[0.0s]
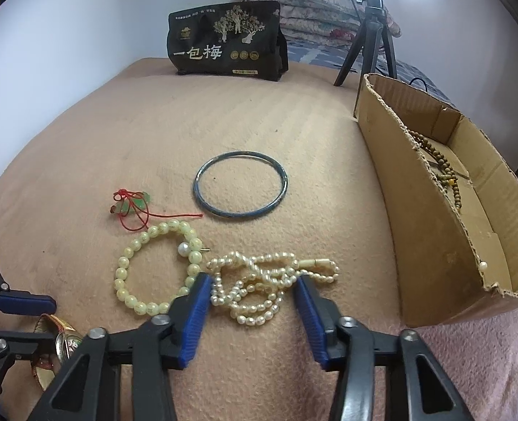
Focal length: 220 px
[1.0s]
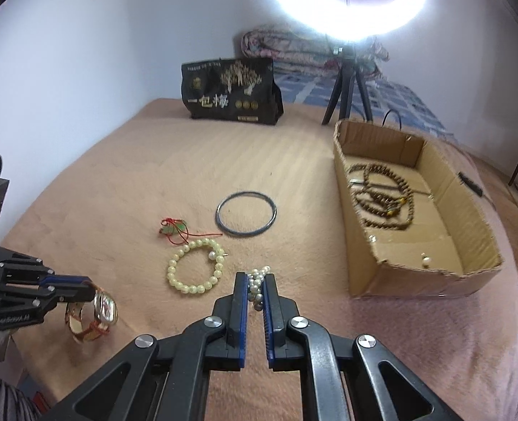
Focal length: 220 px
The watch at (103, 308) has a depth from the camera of 13.2 centimetres.
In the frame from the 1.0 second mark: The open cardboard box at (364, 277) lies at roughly 14.6 centimetres from the camera.
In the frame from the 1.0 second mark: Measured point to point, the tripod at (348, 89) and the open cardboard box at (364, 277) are 31.1 centimetres apart.
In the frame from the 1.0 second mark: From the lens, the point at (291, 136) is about 40.0 centimetres away.
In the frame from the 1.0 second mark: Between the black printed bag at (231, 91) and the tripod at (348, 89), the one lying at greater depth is the black printed bag.
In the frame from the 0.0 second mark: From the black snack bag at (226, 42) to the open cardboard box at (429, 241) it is 40.5 centimetres.
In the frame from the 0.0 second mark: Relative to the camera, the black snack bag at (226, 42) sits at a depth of 30.5 centimetres.
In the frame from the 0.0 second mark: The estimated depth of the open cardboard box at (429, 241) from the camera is 8.3 centimetres.
